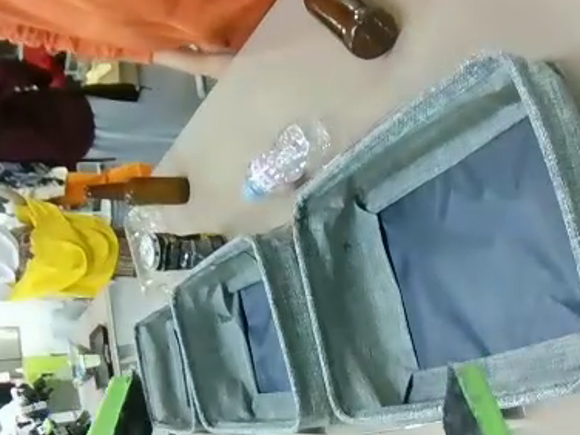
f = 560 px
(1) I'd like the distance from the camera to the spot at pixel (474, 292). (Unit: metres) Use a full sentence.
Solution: Seen from the camera, the spot at pixel (474, 292) lies at a depth of 0.444 metres.
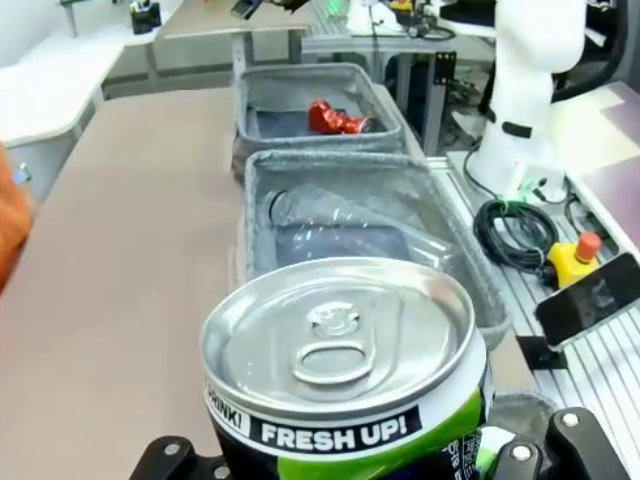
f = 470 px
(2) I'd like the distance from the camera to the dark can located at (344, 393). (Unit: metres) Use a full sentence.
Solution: Seen from the camera, the dark can located at (344, 393) lies at a depth of 0.083 metres.
